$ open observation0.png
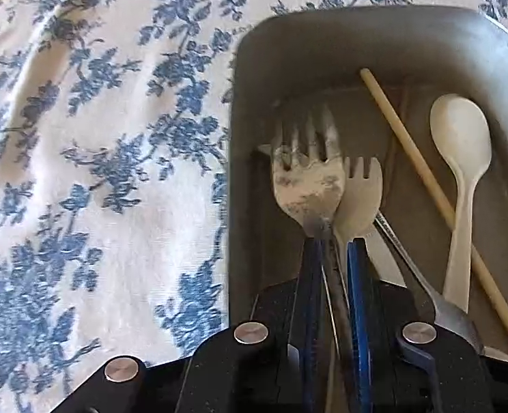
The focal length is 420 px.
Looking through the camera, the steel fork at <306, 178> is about 16.2cm away.
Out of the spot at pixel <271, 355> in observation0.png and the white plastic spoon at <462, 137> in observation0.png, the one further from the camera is the white plastic spoon at <462, 137> in observation0.png.
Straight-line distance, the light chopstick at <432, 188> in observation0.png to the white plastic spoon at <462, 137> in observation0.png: 2.8cm.
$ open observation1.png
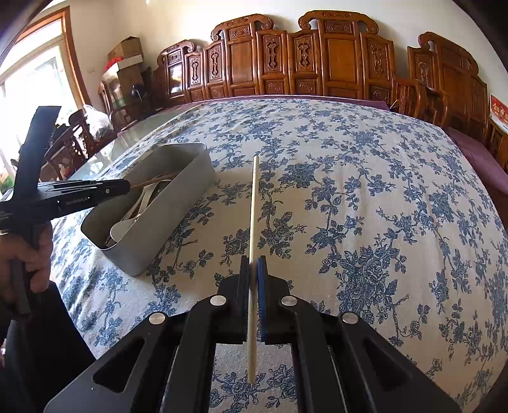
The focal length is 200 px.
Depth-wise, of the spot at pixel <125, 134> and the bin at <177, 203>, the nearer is the bin at <177, 203>.
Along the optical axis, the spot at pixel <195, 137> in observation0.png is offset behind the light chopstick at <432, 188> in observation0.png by 4.4cm.
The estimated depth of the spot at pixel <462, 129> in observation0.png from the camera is 17.2cm.
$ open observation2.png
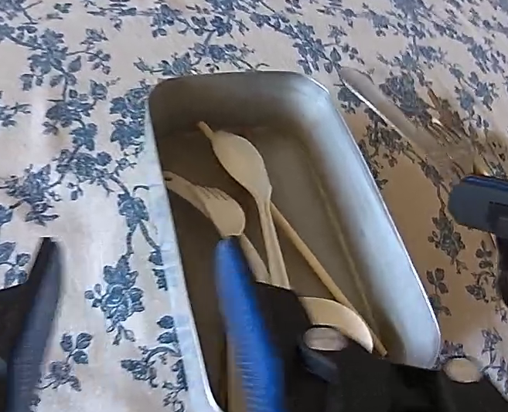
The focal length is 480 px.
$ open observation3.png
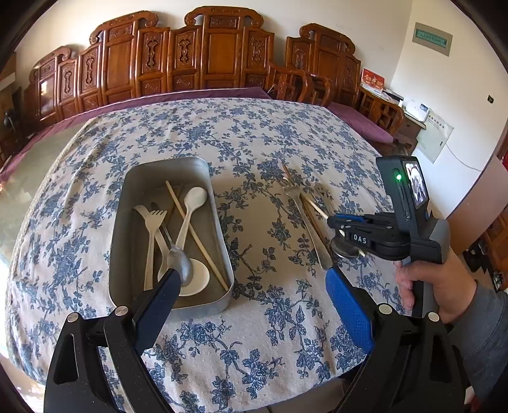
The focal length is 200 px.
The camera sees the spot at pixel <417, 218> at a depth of 13.7cm.
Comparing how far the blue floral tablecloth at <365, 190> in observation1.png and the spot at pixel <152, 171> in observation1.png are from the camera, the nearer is the blue floral tablecloth at <365, 190> in observation1.png.
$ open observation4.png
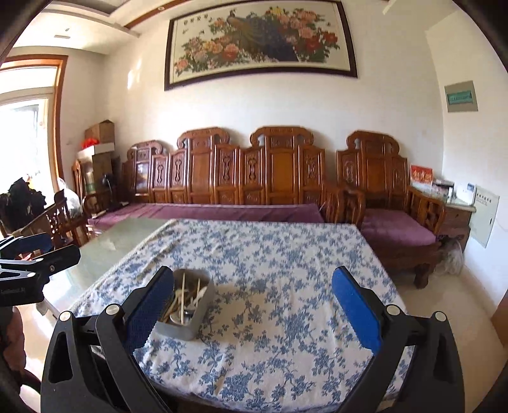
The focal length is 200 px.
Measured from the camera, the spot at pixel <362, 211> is 93.2cm away.
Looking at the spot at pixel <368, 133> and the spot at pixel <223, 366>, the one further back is the spot at pixel <368, 133>.
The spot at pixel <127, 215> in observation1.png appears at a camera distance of 24.8cm.
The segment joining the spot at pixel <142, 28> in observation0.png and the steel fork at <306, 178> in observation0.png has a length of 17.9cm.
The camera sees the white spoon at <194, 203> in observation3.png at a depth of 25.9cm.
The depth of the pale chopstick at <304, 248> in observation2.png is 29.4cm.
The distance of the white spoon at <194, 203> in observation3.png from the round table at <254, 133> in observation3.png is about 27.8cm.
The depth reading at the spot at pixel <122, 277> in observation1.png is 19.3cm.
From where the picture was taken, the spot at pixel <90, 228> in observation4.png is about 142.5cm away.
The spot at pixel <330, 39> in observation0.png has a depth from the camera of 18.0cm.
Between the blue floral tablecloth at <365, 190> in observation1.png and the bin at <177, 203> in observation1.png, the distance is 24.3cm.
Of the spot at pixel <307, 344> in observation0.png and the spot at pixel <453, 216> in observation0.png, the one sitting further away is the spot at pixel <453, 216> in observation0.png.
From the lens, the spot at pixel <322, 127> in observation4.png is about 144.1cm away.
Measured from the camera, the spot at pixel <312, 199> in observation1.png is 23.4cm away.
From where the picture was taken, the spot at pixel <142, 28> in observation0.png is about 26.4cm away.
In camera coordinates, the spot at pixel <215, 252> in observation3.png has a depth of 23.6cm.
